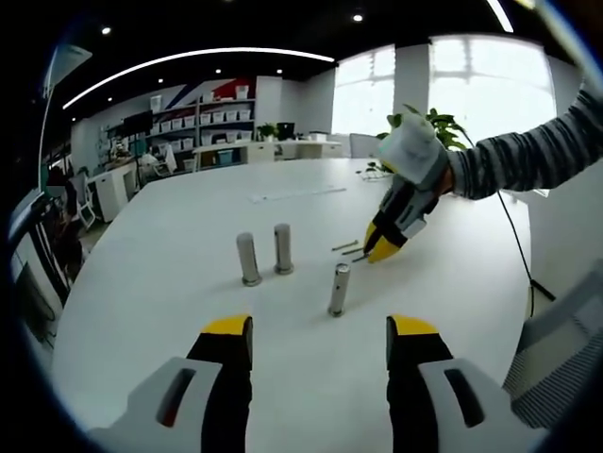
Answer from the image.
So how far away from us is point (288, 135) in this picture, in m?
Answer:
3.54
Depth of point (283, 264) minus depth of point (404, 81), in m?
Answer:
-1.82
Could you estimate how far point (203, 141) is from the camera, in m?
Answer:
4.19
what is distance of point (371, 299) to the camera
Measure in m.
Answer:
0.21
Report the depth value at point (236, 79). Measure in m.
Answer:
4.13
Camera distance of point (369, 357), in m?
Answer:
0.15
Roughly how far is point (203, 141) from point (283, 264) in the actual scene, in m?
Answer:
5.10
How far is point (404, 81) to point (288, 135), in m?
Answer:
2.30
